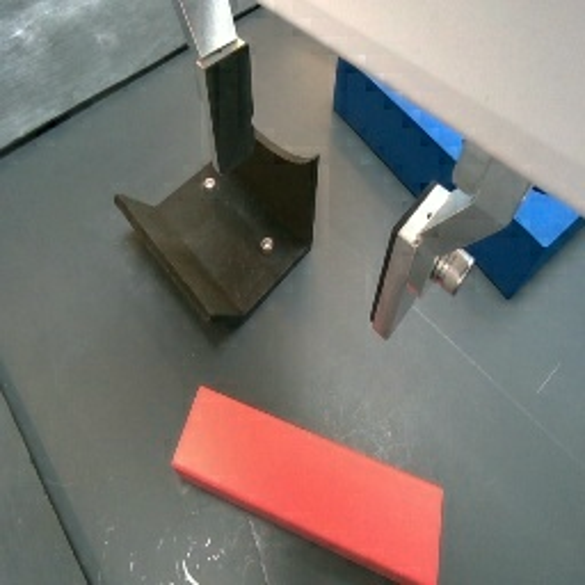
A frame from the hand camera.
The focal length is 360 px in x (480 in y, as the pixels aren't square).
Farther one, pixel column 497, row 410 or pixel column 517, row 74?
pixel column 497, row 410
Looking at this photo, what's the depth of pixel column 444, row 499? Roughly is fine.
around 222 mm
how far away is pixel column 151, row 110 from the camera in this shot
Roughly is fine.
around 385 mm
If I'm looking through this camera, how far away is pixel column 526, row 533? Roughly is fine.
around 213 mm
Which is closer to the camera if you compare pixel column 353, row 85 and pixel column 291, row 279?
pixel column 291, row 279
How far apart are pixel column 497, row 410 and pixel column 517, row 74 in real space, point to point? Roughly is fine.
around 235 mm
